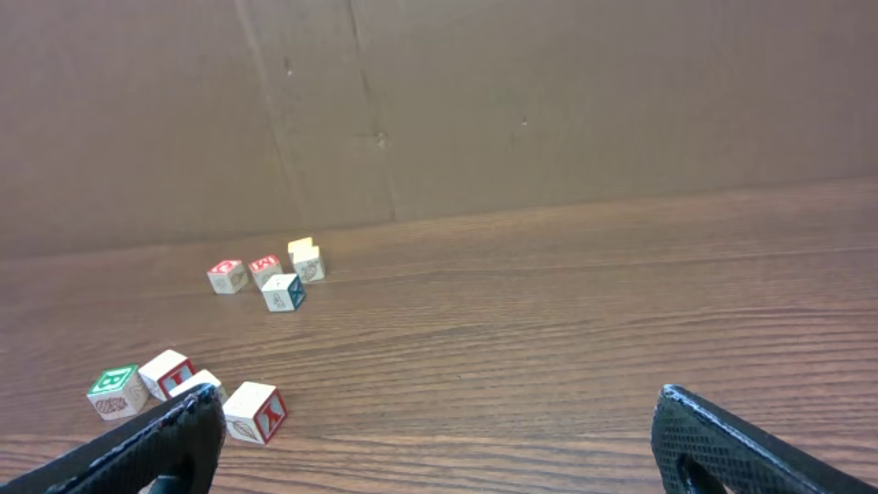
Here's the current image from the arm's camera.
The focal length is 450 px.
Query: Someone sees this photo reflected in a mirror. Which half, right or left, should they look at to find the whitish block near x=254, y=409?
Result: right
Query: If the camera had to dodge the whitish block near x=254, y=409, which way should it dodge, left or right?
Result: right
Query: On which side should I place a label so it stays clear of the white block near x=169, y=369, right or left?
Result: right
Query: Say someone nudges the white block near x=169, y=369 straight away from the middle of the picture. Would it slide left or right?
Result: left
